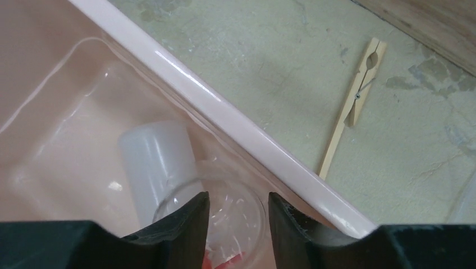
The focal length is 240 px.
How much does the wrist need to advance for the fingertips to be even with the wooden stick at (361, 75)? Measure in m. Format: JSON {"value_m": 0.128}
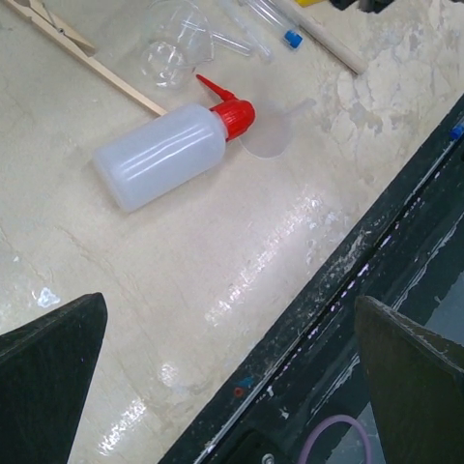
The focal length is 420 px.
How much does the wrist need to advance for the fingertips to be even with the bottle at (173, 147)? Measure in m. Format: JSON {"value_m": 0.204}
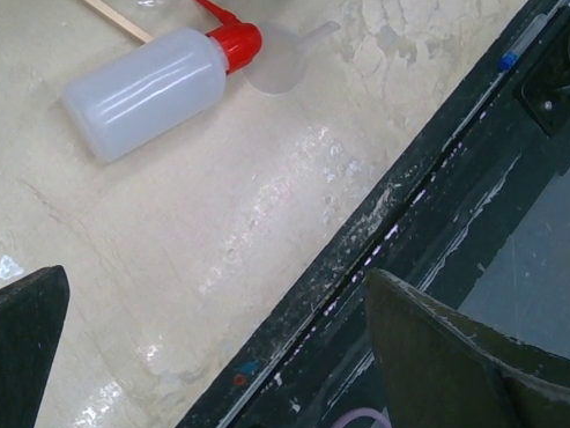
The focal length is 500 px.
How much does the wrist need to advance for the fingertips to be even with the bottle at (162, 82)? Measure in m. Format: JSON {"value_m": 0.199}
